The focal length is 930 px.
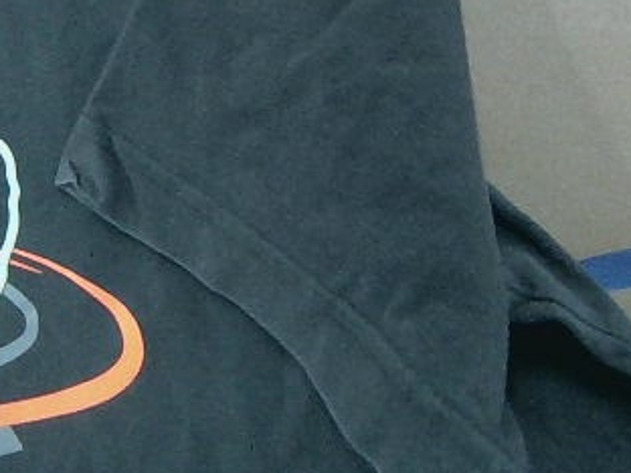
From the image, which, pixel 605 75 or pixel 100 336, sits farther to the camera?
pixel 100 336

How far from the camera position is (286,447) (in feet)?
0.906

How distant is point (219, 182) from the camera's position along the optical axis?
274mm

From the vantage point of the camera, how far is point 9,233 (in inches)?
12.36

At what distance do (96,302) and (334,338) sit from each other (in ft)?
0.303

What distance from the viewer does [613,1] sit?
0.248 metres

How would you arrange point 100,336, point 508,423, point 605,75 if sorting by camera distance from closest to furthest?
point 508,423, point 605,75, point 100,336

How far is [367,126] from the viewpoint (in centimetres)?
24.8

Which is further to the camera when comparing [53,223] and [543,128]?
[53,223]

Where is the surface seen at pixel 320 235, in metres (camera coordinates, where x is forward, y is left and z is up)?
(0.253, -0.001, 0.000)

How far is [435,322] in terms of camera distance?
0.230 meters

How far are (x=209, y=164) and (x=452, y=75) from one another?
79 millimetres

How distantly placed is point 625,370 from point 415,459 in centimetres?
5.7

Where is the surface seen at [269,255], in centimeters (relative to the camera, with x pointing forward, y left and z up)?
(26.5, 1.3, -0.5)

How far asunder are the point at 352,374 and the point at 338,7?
3.97 inches

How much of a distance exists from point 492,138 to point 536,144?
0.040 feet

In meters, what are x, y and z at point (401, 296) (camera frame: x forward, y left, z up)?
(0.236, -0.022, -0.015)

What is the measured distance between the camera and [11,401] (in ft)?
1.022

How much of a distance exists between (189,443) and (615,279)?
0.441 ft

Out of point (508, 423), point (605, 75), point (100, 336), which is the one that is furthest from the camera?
point (100, 336)

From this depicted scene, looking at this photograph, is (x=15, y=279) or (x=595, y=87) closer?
(x=595, y=87)

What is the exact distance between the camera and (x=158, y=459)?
0.291m

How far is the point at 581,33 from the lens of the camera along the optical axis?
0.251m
